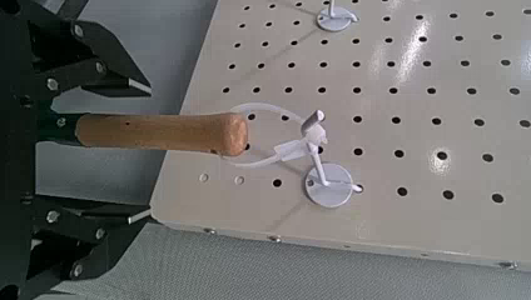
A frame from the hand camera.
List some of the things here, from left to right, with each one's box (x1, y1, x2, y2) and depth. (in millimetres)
- beige metal pegboard: [152, 0, 531, 270]; 211 mm
- white metal hook: [317, 0, 358, 31]; 266 mm

